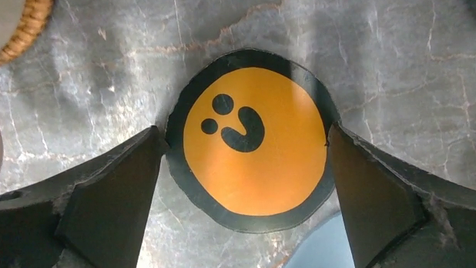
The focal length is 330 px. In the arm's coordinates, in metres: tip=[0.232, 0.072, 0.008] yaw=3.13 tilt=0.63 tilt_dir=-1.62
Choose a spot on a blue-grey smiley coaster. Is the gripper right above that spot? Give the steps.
Blue-grey smiley coaster: at (320, 260)
Spot straight below the gripper: (244, 131)
Error right in the image ≈ 0.040 m
Error up in the image ≈ -0.074 m
Image right, in the arm's axes = (cos(yaw), sin(yaw)) = (cos(3.13), sin(3.13)) = (-1.000, 0.012)
Image up, in the arm's axes = (-sin(yaw), cos(yaw)) = (-0.012, -1.000)
Move = error right * image right + error up * image up = 0.040 * (-1.000, 0.012) + (-0.074) * (-0.012, -1.000) = (-0.039, 0.074) m
Target = tip + move = (0.232, 0.072) + (-0.039, 0.074) = (0.193, 0.146) m
Distance to move = sqrt((-0.039)^2 + 0.074^2) = 0.084 m
Lined up (within 0.02 m)? 0.084 >= 0.02, so no
